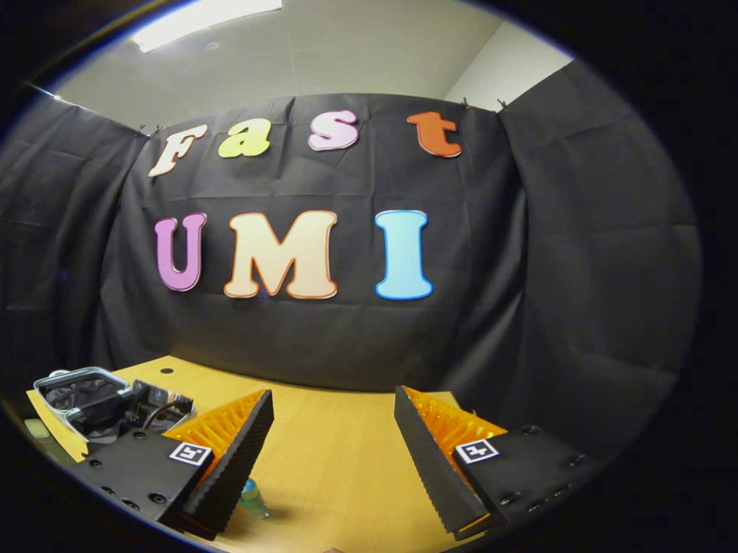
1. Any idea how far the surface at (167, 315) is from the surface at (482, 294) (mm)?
1167
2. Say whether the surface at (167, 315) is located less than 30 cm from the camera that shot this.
No
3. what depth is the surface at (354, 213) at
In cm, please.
77.9
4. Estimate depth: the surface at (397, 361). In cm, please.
73.9
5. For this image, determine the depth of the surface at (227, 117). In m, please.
0.786
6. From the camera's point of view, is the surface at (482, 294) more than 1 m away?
No
